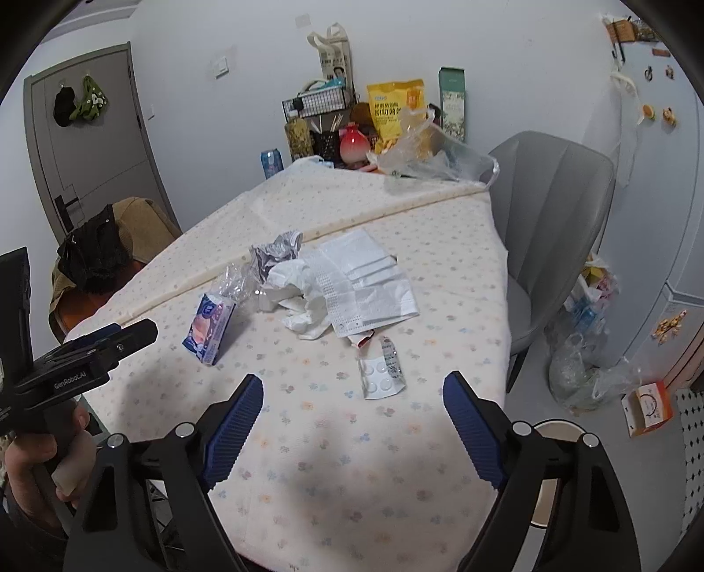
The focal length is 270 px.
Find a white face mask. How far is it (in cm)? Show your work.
Pixel: (368, 292)
Opposite edges: (342, 235), (377, 327)
Size in the image = √((377 − 342)² + (327 − 235)²) = 98 px
Physical size ≈ 10.3 cm
Distance from the camera = focal length × physical size ÷ size in the image = 270 × 10.3 ÷ 98 = 28.4 cm
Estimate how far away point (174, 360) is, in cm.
27.1
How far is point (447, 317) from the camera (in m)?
0.270
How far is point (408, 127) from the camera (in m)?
0.443
